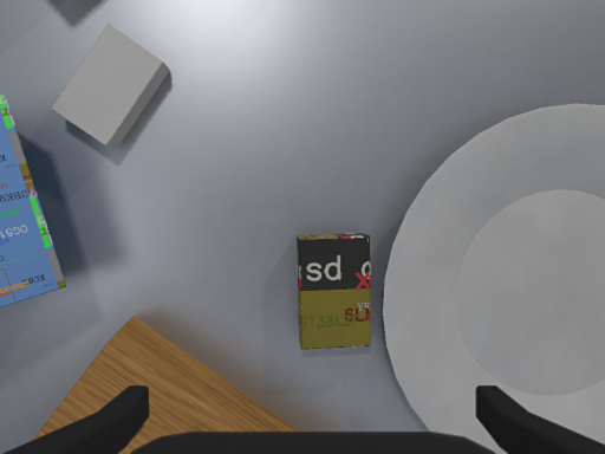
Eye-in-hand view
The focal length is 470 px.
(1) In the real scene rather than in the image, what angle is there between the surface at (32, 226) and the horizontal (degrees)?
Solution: about 30 degrees
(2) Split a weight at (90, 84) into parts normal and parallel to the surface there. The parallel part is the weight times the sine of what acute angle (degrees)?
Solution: about 0 degrees
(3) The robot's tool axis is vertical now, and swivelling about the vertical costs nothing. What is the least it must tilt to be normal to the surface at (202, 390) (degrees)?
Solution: about 90 degrees
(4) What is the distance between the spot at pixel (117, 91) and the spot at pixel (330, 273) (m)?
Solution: about 0.137 meters
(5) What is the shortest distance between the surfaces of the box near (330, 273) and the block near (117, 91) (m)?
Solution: about 0.103 meters
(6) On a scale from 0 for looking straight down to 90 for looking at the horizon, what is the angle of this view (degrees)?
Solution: about 7 degrees
